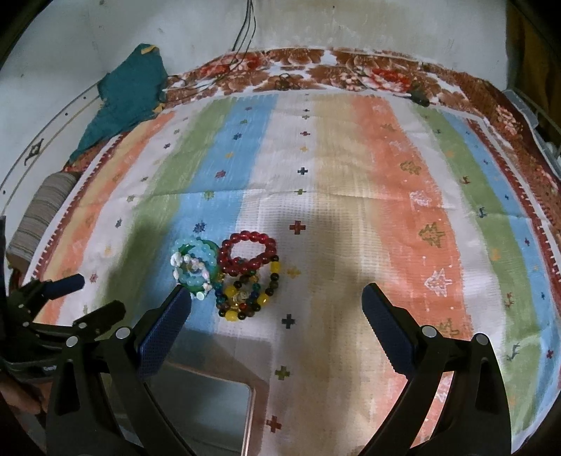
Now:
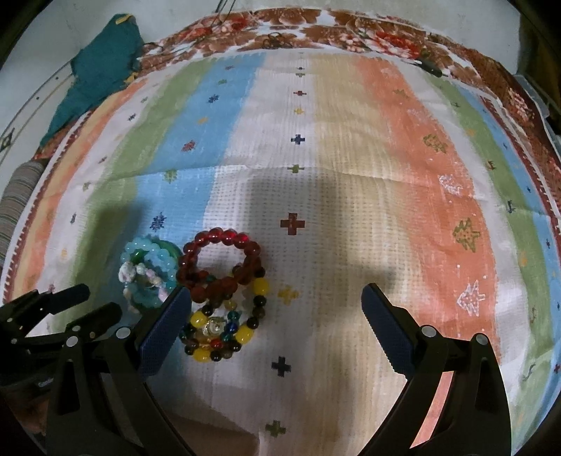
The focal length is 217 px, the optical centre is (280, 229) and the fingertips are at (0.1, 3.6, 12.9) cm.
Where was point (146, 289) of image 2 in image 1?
[189, 273]
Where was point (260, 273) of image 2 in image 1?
[275, 258]
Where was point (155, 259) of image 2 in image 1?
[199, 251]
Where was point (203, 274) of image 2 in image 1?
[235, 260]
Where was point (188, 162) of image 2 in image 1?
[221, 186]
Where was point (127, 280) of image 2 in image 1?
[177, 265]
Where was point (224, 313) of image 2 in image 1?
[249, 285]
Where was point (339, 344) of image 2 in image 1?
[329, 306]
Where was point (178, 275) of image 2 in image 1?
[217, 261]
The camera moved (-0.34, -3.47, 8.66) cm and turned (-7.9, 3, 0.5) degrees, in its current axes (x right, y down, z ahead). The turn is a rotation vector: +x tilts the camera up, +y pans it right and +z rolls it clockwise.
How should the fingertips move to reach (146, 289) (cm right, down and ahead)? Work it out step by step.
Same point in image 1: (189, 273)
Lens distortion: too large to triangulate
Depth ≈ 17.1 cm
Right of the camera ≈ -12.7 cm
Down from the camera ≈ 5.8 cm
Offset = (right, down, depth) − fingertips = (-12.7, 5.8, 17.1) − (0.1, 3.6, 12.9) = (-12.8, 2.2, 4.2) cm
Between the fingers? no
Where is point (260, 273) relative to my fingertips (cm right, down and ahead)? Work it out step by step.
Same point in image 1: (275, 258)
Lens distortion: small
With the camera's turn undone = (275, 258) rotated by (7.9, -3, -0.5) degrees = (264, 228)
Shift in y = 228 − 273 = -45 px
Pixels from centre = 228 − 229 = -1 px
Depth = (focal length × move down − pixels from centre × move ahead) / shift = (217 × (-3.47) − (-1) × 8.66) / (-45) = (-752.99 − (-8.66)) / (-45) = -744.33 / (-45) = 16.5 cm
Right of the camera = (x − centre x) × depth / focal length = (260 − 280) × 16.5 / 217 = -1.5 cm
Down from the camera = (y − centre y) × depth / focal length = (273 − 229) × 16.5 / 217 = 3.3 cm
Offset = (right, down, depth) − fingertips = (-1.5, 3.3, 16.5) − (0.1, 3.6, 12.9) = (-1.6, -0.3, 3.6) cm
Between the fingers? no
